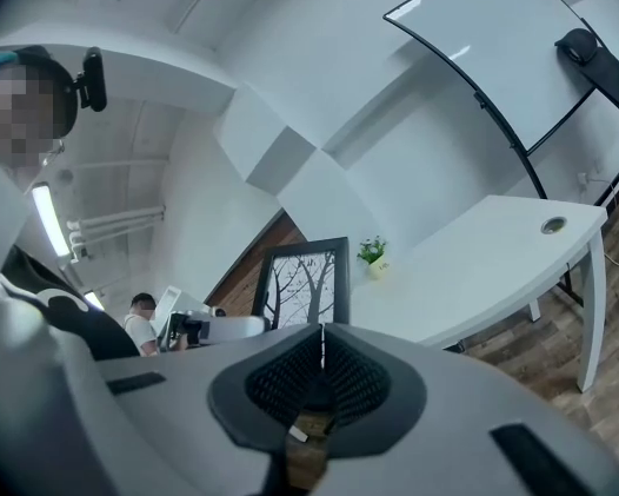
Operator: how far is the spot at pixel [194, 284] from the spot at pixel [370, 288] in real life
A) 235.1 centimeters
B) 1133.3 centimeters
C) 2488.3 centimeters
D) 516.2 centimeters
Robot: A) 235.1 centimeters
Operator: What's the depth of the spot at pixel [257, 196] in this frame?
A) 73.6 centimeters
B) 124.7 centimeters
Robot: B) 124.7 centimeters
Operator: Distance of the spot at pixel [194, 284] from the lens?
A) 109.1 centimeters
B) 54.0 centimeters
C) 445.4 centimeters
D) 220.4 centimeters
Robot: D) 220.4 centimeters
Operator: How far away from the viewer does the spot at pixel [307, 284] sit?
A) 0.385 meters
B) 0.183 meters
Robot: B) 0.183 meters
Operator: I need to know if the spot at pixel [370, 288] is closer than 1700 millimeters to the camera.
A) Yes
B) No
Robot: A) Yes
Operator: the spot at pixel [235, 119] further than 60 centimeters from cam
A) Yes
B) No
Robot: A) Yes
